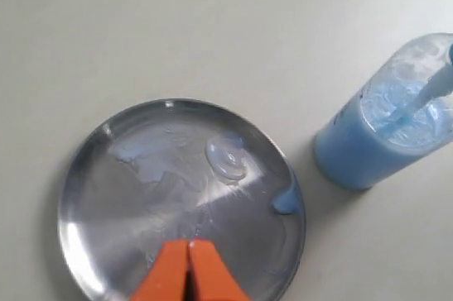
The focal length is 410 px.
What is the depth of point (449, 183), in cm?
48.4
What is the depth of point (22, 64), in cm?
48.8
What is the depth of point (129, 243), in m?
0.427
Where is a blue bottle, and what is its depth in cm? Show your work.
Position in the image: (397, 121)
Edges: (366, 83), (434, 150)
Span in pixels = √((434 - 366)² + (150 - 83)²) = 95 px
True span ≈ 8.2 cm
Depth = focal length × true span / span in pixels = 410 × 8.2 / 95 = 35.4 cm
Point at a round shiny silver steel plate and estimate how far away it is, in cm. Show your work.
Position in the image: (142, 187)
Edges: (58, 207), (302, 201)
Span in pixels = √((302 - 58)² + (207 - 201)²) = 244 px
True span ≈ 25.8 cm
Depth = focal length × true span / span in pixels = 410 × 25.8 / 244 = 43.4 cm
